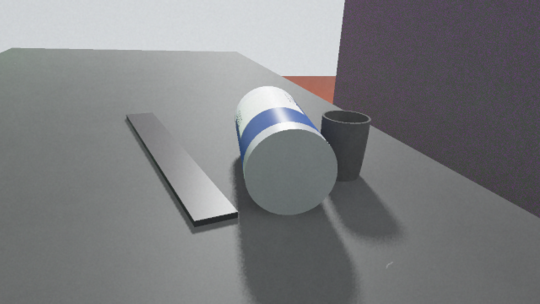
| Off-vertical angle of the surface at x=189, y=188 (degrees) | 90 degrees |
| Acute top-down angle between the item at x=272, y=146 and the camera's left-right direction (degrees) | 82 degrees |
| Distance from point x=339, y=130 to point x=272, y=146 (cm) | 8.3 centimeters |
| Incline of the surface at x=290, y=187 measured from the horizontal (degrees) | 90 degrees |
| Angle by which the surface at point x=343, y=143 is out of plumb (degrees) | 2 degrees |
